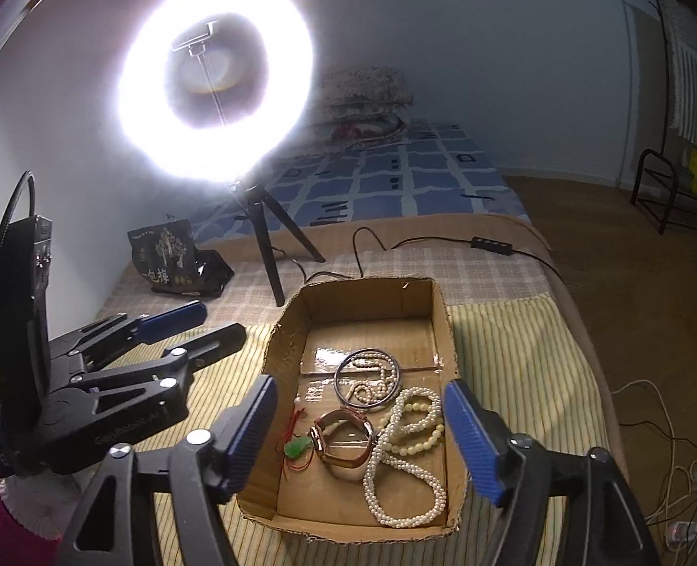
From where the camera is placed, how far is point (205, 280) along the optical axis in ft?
1.512

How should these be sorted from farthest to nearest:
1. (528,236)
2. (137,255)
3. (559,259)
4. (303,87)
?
(559,259) > (137,255) > (528,236) > (303,87)

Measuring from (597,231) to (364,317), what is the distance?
128.8 centimetres

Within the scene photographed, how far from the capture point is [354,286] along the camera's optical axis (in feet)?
1.129

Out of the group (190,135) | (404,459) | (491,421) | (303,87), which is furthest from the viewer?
(190,135)

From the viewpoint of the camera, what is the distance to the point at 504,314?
329 millimetres

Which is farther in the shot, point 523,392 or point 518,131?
point 518,131

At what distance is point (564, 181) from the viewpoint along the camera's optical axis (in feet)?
4.440

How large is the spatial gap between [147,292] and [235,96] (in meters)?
0.484

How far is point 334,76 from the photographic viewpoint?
2.888ft

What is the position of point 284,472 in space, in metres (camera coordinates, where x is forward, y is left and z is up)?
(0.236, 0.063, -0.180)

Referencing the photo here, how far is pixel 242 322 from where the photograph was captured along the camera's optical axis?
0.417 metres

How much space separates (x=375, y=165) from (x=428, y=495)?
88.5cm

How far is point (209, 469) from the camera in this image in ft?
0.205

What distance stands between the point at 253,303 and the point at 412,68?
55.71 inches

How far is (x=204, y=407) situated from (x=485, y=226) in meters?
0.536

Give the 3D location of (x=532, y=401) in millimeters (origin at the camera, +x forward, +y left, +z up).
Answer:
(238, -187, -118)

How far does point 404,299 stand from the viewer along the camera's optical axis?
341 millimetres

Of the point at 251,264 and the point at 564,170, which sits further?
the point at 564,170

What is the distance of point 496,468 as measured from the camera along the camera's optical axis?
0.064m

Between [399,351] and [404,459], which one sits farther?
[399,351]

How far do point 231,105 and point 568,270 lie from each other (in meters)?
1.080

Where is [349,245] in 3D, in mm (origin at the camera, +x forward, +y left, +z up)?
(520, -2, 67)
